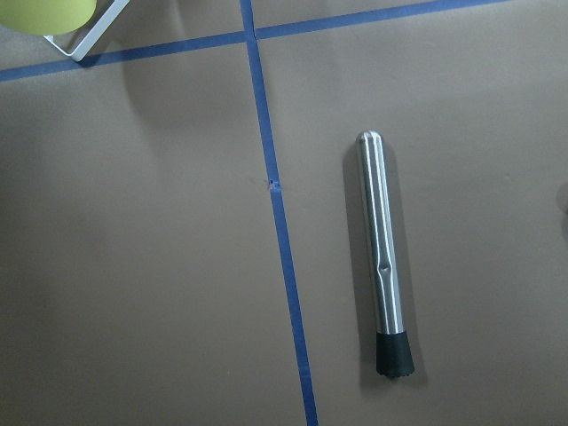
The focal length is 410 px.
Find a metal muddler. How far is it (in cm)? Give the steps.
Position in the image: (395, 363)
Endpoints: (362, 133), (396, 377)
Size in the image = sqrt((396 - 362)**2 + (377 - 133)**2) = 246 px
Actual size ~ 20.6 cm
Distance from the camera = focal length * actual size / size in the image = 410 * 20.6 / 246 = 34.3 cm
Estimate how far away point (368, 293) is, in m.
0.37
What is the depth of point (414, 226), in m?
0.37
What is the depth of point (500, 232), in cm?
36.8
